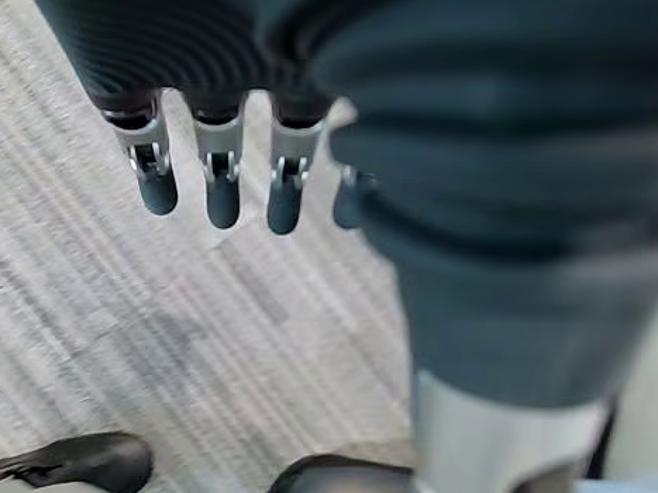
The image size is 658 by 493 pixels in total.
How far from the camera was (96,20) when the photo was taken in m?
0.069

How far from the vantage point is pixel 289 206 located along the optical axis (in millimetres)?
182

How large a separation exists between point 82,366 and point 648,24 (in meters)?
0.480

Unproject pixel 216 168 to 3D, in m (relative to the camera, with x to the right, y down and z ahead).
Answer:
(-0.044, -0.030, 0.172)

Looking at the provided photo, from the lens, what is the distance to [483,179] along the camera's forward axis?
5.5 cm

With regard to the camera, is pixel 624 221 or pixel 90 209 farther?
pixel 90 209

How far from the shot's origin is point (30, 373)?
0.395m

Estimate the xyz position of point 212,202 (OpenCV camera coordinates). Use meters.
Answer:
(-0.051, -0.019, 0.190)

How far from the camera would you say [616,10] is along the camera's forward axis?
0.045 meters

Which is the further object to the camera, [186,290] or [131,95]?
[186,290]

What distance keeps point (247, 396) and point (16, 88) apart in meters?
0.399

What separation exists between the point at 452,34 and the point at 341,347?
50.0 cm

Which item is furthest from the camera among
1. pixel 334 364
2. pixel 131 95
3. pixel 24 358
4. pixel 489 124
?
pixel 334 364

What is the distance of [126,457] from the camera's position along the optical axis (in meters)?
0.384

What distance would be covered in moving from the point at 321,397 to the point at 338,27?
0.493m

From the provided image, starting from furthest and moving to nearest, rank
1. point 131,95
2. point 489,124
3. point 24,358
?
1. point 24,358
2. point 131,95
3. point 489,124

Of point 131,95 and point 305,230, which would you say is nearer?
point 131,95

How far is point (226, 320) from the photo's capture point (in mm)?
479

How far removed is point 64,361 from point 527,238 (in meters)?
0.467

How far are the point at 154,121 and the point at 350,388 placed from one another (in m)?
0.442

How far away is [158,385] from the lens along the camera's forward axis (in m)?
0.437

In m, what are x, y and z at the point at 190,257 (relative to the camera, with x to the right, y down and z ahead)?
(-0.154, 0.012, 0.479)

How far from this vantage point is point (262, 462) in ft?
1.520
